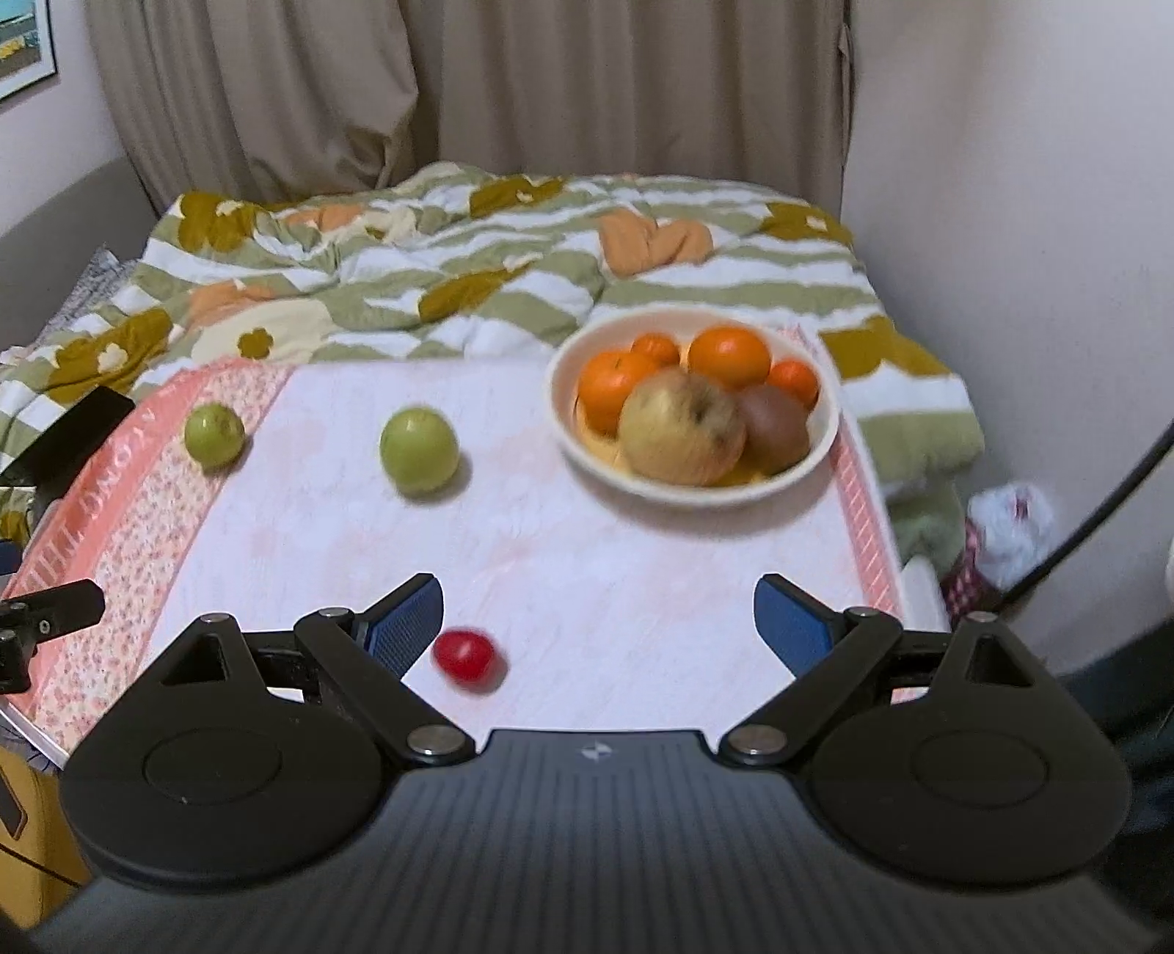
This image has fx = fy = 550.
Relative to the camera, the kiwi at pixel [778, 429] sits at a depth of 32.2 centimetres.
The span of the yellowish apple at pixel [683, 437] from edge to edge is 7.2 centimetres.
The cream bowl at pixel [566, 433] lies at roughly 34.2 centimetres from the camera.
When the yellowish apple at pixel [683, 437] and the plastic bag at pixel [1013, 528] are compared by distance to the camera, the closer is the yellowish apple.
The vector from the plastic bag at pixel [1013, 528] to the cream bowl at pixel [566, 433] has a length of 66.1 centimetres.
